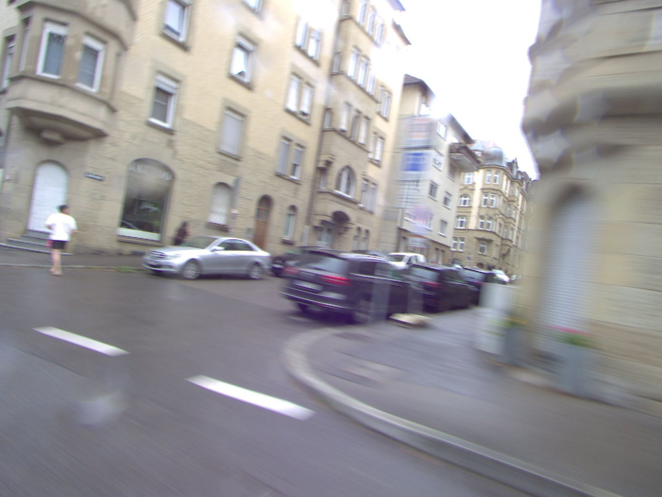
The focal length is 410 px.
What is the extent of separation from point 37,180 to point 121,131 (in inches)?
126

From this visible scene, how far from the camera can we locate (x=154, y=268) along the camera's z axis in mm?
12696

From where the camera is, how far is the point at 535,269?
649 centimetres

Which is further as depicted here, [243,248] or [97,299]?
[243,248]

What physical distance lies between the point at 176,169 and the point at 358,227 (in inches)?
572

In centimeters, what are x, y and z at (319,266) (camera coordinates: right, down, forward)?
(-24, 35, 852)

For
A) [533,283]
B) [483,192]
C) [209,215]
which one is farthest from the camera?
[483,192]

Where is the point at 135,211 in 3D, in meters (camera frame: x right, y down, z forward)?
(-9.41, -1.73, 20.01)

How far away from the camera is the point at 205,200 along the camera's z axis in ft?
61.1

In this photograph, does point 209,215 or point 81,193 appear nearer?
point 81,193

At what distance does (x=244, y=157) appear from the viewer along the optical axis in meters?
20.1

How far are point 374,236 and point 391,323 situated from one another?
21982mm

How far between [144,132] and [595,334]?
16.1m

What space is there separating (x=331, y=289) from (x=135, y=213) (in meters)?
15.2

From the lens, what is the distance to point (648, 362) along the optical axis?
4.66 m

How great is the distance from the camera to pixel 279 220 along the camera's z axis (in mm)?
22579

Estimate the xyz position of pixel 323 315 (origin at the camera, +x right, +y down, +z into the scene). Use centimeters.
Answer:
(-17, 152, 961)

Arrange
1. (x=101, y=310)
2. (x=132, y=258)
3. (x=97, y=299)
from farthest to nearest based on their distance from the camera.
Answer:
(x=132, y=258), (x=97, y=299), (x=101, y=310)

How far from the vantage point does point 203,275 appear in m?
13.1

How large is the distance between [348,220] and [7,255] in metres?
18.0

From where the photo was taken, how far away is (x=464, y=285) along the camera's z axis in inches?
546

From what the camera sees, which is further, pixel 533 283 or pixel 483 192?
pixel 483 192

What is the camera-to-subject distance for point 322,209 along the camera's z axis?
2481 centimetres
